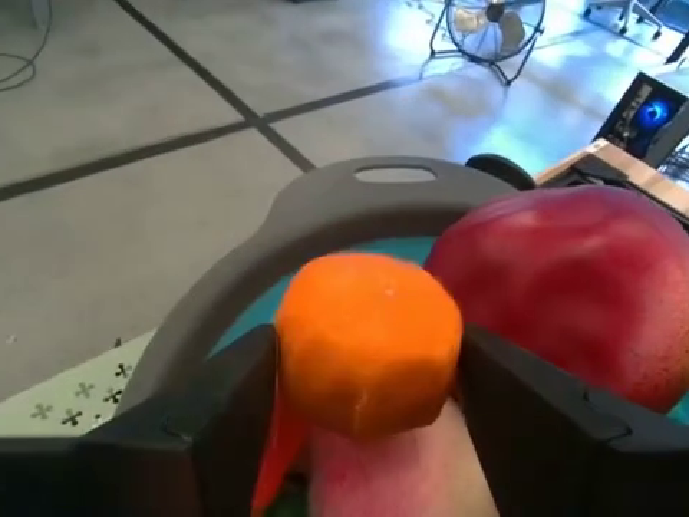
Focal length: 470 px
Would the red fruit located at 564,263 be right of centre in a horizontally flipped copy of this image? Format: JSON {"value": "no"}
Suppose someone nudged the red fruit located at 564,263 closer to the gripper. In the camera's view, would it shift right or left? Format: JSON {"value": "left"}
